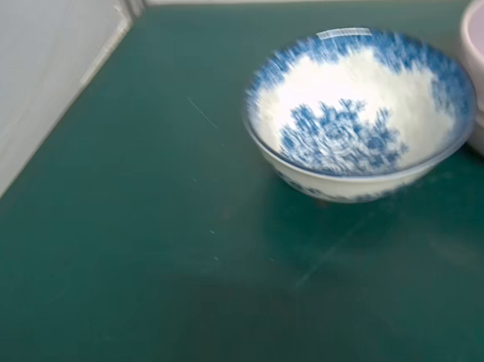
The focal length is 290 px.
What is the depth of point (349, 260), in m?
0.166
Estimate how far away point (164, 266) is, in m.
0.183
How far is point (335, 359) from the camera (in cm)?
14.0
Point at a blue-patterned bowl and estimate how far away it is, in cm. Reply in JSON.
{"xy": [359, 102], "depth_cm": 20.5}
